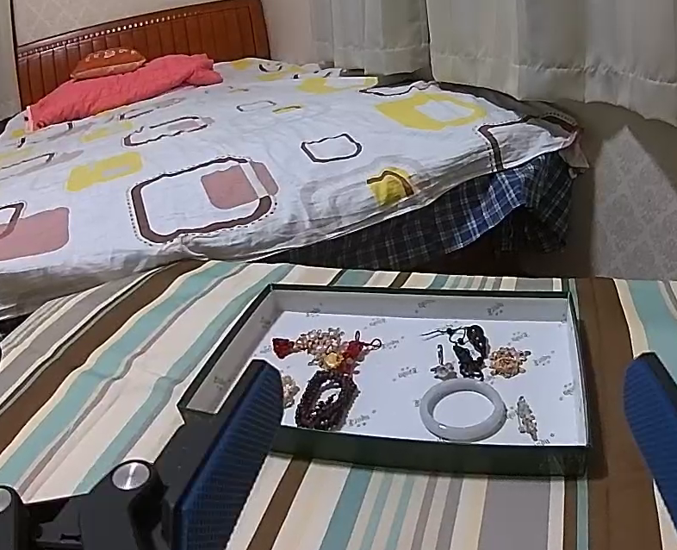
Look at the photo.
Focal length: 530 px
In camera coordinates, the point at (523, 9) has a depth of 93.1 centimetres.
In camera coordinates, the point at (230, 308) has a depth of 64.2 centimetres.
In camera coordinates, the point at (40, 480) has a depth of 40.8 centimetres.
